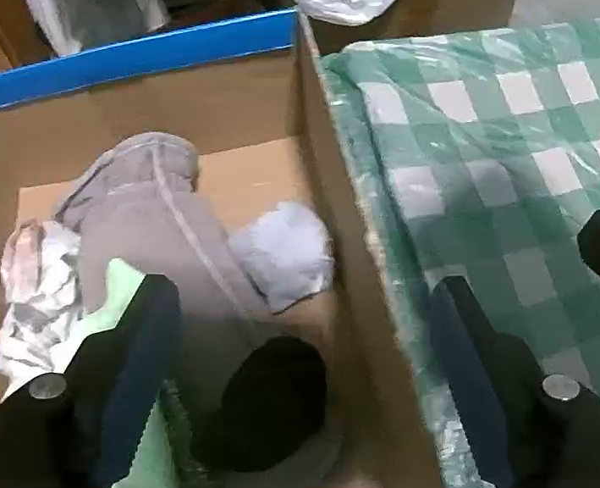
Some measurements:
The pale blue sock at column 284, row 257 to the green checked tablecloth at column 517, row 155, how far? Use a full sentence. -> Measured in 3D, the distance from the pale blue sock at column 284, row 257 to the green checked tablecloth at column 517, row 155 is 18.8 cm.
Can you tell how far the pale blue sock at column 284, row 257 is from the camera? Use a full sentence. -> The estimated depth of the pale blue sock at column 284, row 257 from the camera is 26.6 cm.
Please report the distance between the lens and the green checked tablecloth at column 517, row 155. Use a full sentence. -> From the viewpoint of this photo, the green checked tablecloth at column 517, row 155 is 33.9 cm away.
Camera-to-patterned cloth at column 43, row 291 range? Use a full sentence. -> In this image, the depth of the patterned cloth at column 43, row 291 is roughly 27.3 cm.
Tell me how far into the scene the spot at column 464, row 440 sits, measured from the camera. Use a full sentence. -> From where the picture was taken, the spot at column 464, row 440 is about 25.4 cm away.
